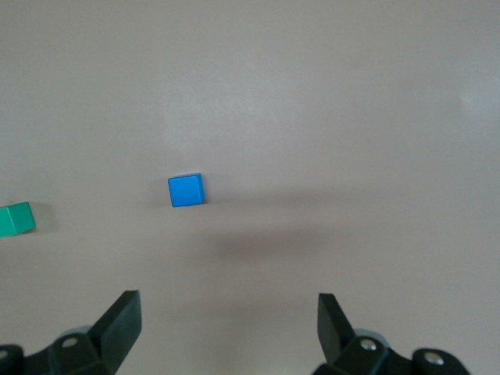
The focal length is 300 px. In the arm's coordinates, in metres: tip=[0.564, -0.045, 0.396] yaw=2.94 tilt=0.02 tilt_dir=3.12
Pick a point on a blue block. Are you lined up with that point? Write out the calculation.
Blue block: at (186, 187)
Going straight down, the gripper lands at: (240, 196)
Error right in the image ≈ -0.090 m
Error up in the image ≈ 0.024 m
Image right, in the arm's axes = (cos(yaw), sin(yaw)) = (cos(2.94), sin(2.94)) = (-0.980, 0.200)
Image up, in the arm's axes = (-sin(yaw), cos(yaw)) = (-0.200, -0.980)
Move = error right × image right + error up × image up = -0.090 × (-0.980, 0.200) + 0.024 × (-0.200, -0.980) = (0.083, -0.042) m
Goal = tip + move = (0.564, -0.045) + (0.083, -0.042) = (0.647, -0.087) m
Length of the move = √(0.083² + (-0.042)²) = 0.093 m
Lined up (within 0.02 m)? 0.093 ≥ 0.02, so no
